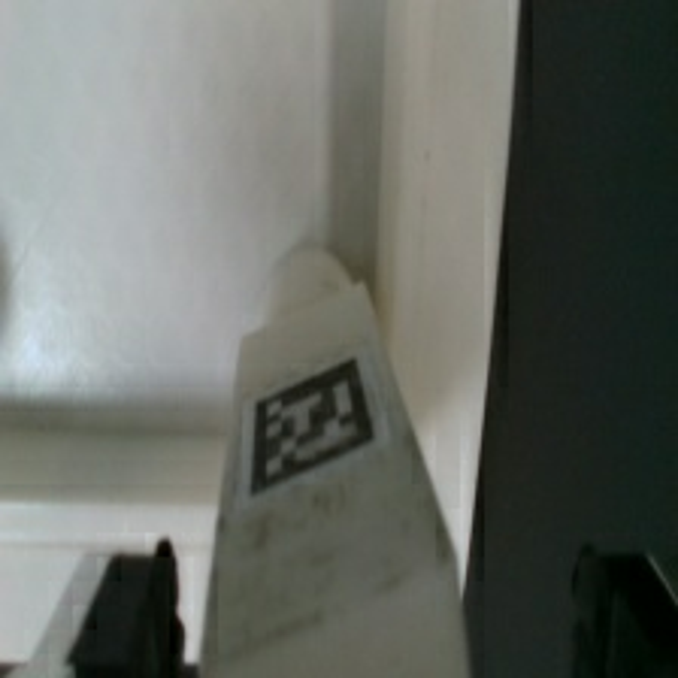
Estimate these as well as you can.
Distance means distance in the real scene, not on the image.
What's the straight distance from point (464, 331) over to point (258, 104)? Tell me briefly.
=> Approximately 67 mm.
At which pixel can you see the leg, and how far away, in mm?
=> (334, 500), 69 mm
